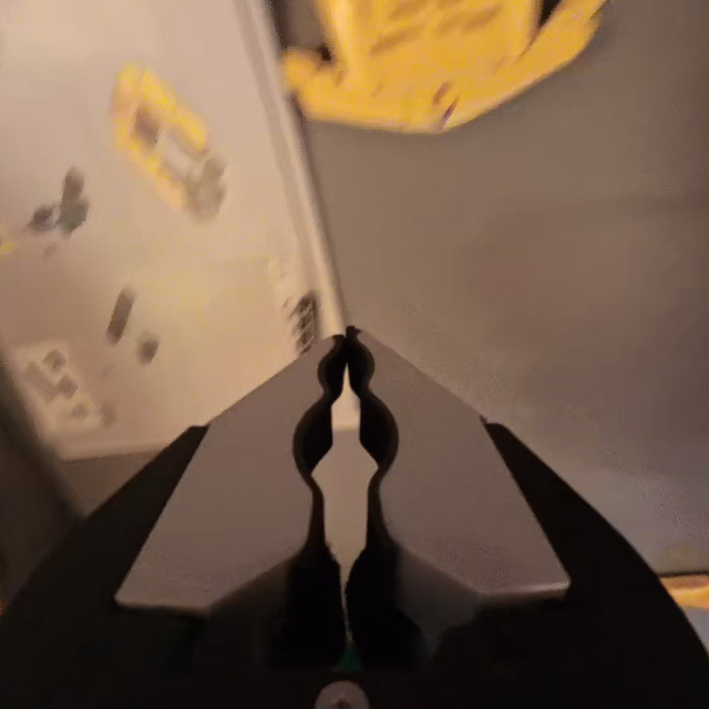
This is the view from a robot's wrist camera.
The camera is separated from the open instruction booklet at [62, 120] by 0.210 m.
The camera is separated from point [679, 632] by 0.059 m.
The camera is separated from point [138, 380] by 0.265 m.
